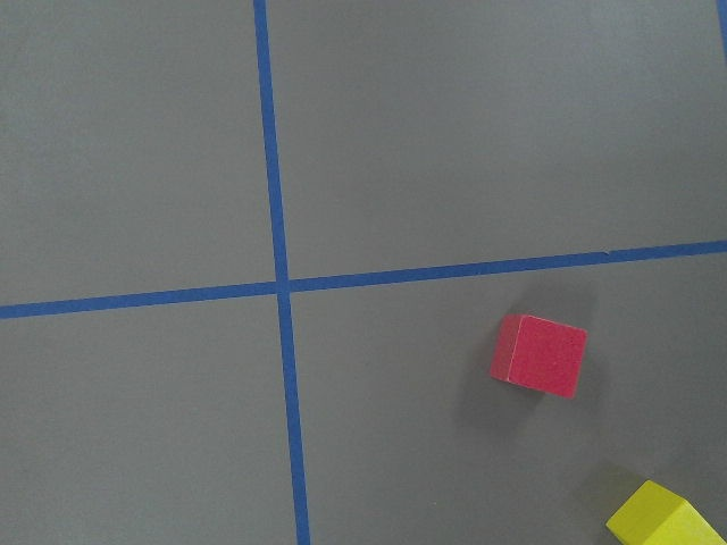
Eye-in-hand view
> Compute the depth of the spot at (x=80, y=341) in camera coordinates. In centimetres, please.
Looks like 41 cm.
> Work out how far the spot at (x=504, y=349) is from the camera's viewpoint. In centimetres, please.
Roughly 40 cm.
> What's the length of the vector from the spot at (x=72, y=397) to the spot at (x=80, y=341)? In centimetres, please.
I get 4 cm.
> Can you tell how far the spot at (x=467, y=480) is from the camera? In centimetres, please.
Roughly 42 cm from the viewpoint.
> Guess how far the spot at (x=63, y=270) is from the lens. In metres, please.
Somewhere near 0.41 m.
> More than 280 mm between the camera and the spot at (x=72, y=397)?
yep
